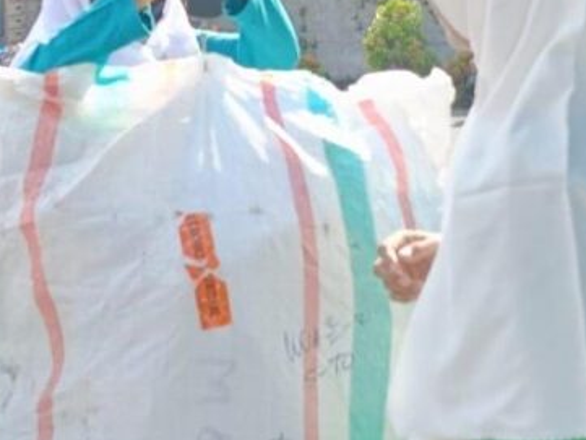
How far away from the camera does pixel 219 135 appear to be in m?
2.07

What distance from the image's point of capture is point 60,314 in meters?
1.99

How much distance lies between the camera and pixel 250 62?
8.88 ft

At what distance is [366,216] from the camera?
7.00 feet

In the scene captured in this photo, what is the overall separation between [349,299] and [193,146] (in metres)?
0.33

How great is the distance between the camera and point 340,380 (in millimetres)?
2083

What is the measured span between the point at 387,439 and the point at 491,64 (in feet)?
2.35

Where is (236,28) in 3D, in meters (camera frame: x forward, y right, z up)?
(2.76, -0.11, 0.38)

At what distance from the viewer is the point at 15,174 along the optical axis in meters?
2.02

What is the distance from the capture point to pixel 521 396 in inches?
61.9

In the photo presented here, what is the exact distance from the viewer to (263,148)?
6.83ft

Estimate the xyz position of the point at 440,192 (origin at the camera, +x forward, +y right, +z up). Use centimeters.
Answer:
(227, 24, 4)

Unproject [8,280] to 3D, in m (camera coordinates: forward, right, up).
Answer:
(2.02, -0.43, -0.09)

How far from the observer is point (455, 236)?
5.32 ft

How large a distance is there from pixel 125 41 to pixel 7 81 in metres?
0.23

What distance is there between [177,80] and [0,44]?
22.6 m
